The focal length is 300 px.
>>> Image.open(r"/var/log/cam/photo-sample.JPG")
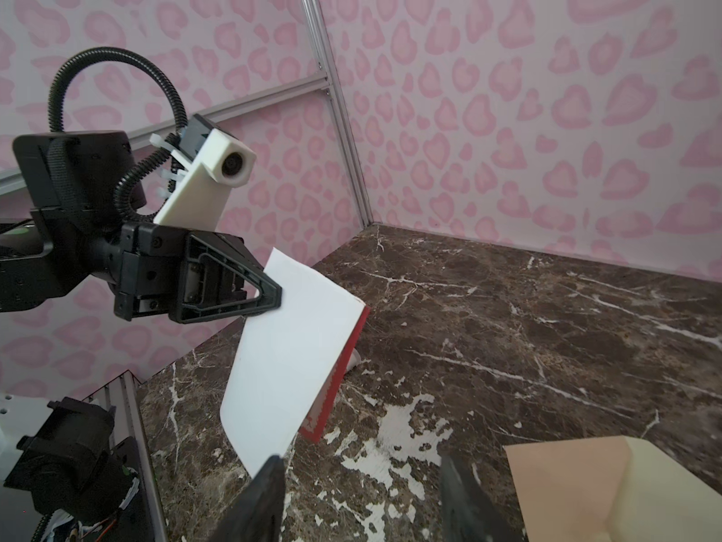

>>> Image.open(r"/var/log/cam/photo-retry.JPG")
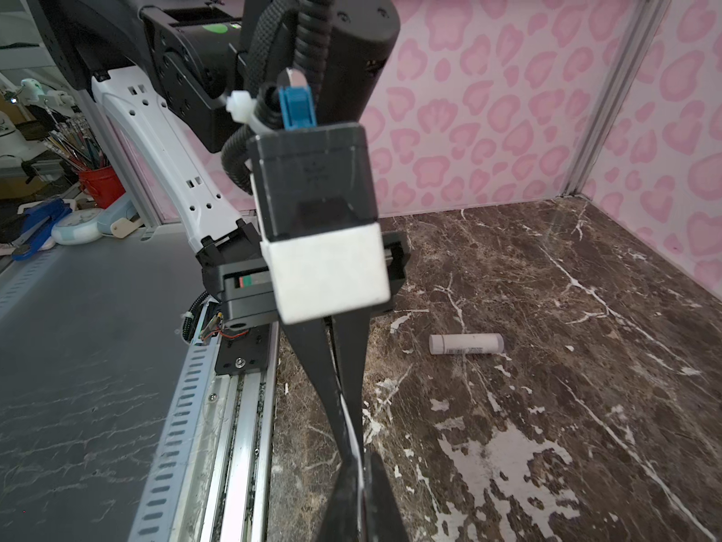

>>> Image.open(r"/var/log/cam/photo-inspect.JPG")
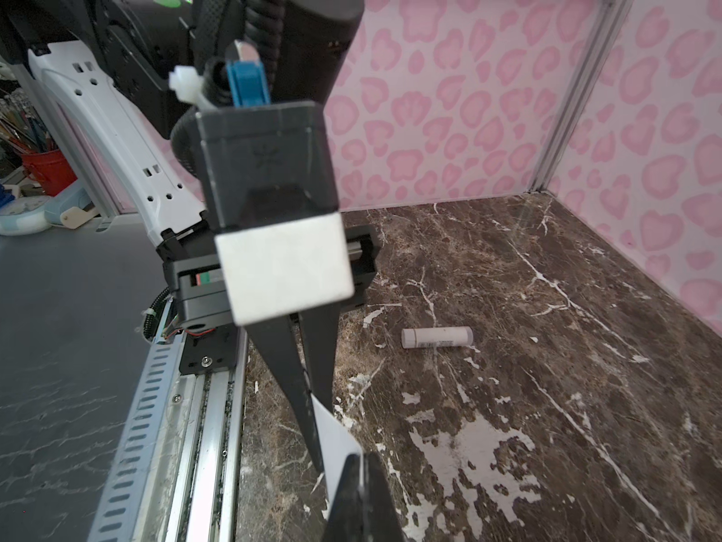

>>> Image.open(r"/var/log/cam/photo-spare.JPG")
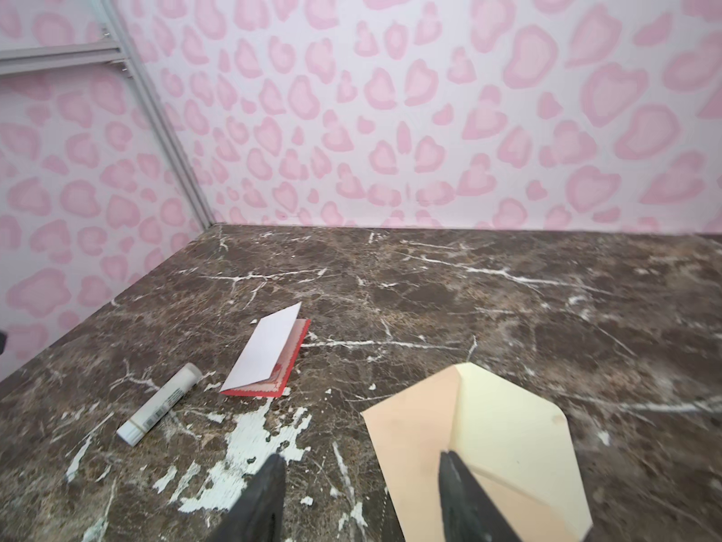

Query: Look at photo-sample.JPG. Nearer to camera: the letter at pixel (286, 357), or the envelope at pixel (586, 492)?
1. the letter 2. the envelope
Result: 1
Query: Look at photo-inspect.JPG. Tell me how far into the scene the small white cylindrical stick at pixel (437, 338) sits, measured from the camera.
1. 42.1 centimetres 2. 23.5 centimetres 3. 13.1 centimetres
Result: 1
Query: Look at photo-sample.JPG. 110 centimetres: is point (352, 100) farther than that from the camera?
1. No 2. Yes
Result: 1
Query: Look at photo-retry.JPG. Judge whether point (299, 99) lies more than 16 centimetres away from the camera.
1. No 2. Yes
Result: 1
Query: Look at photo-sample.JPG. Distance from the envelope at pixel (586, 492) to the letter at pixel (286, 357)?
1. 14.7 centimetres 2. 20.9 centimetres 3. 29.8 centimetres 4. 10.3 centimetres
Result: 3
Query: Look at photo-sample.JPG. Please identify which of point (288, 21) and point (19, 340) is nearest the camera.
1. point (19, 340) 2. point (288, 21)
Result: 1
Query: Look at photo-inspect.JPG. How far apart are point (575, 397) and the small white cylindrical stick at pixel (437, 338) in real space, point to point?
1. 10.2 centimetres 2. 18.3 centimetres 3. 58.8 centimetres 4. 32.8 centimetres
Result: 2
